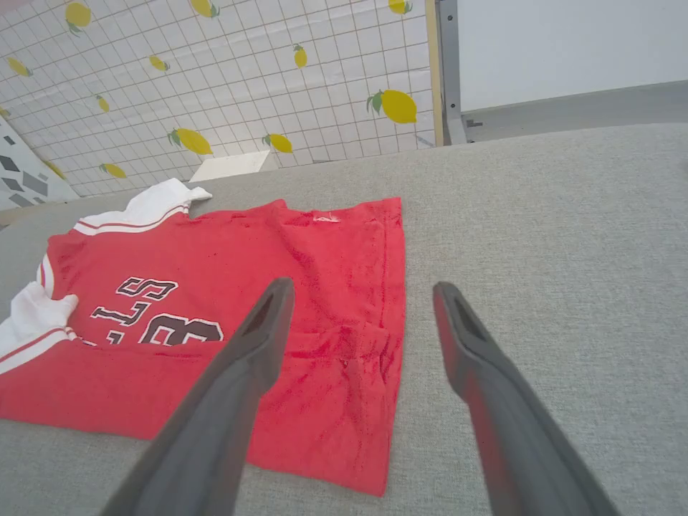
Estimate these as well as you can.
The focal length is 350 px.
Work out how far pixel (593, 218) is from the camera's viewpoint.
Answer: 11.0 in
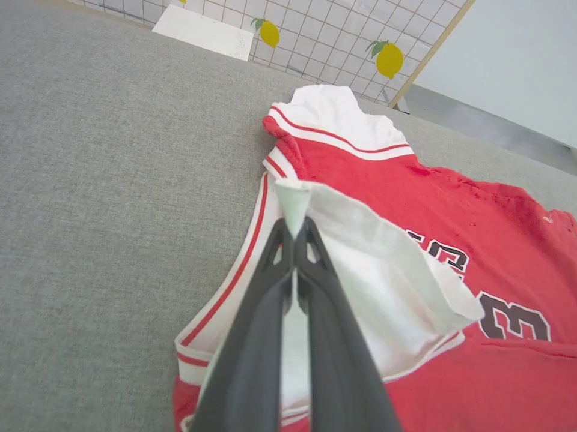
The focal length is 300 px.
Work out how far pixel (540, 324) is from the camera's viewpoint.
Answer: 10.2 in
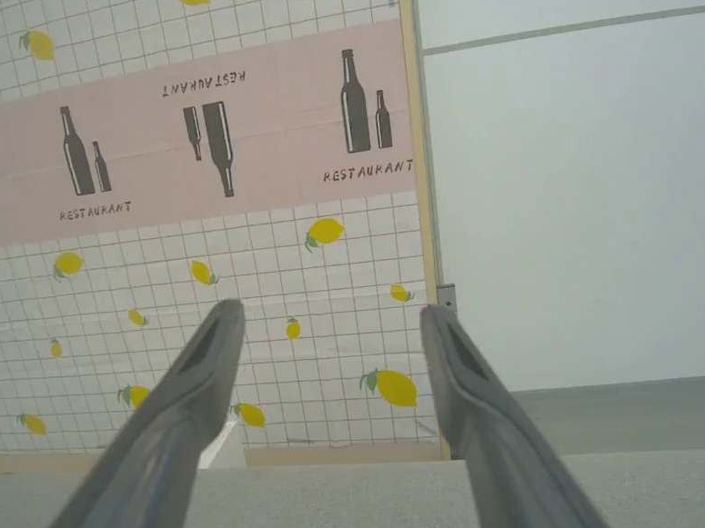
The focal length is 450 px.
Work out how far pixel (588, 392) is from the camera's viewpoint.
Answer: 44.8 in
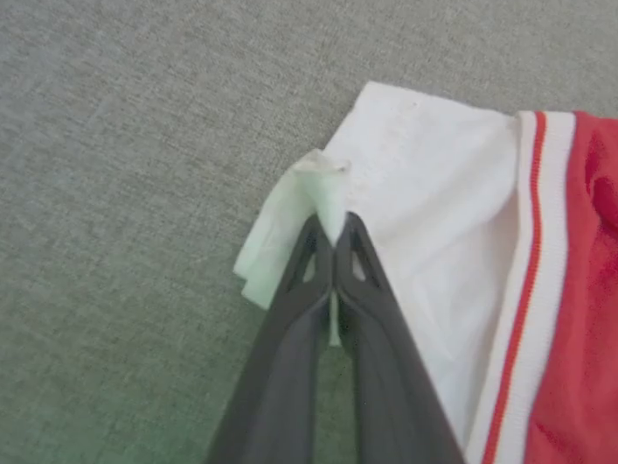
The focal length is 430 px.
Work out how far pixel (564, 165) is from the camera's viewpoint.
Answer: 4.9 in
